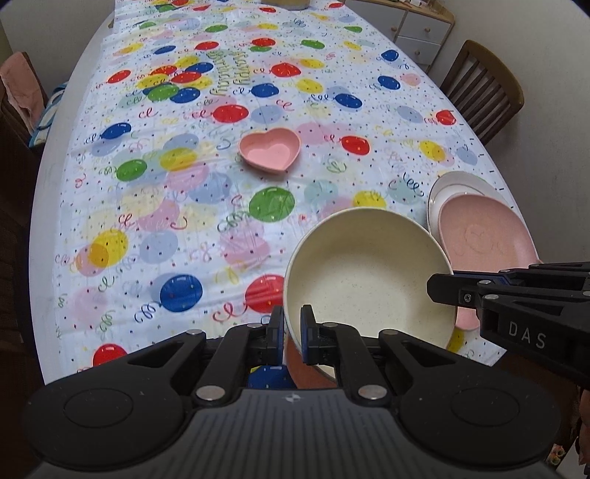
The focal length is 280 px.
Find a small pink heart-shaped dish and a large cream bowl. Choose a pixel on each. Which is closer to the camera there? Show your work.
Small pink heart-shaped dish: at (269, 149), depth ≈ 33.1 cm
Large cream bowl: at (368, 272), depth ≈ 18.5 cm
Depths: 18.5 < 33.1
Answer: large cream bowl
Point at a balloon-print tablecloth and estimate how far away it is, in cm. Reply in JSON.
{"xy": [221, 110], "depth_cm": 36.0}
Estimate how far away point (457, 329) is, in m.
0.281
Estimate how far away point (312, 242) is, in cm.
16.6
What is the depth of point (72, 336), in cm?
22.1
